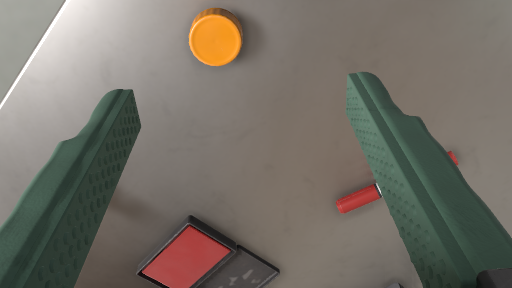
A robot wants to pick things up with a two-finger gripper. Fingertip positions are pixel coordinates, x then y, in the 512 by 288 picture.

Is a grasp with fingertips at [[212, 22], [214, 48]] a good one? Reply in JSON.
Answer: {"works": false, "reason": "too_narrow"}

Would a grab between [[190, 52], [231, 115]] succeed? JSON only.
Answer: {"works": false, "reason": "finger_hits_object"}

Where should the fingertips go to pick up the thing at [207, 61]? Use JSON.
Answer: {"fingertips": [[179, 27], [252, 43]]}

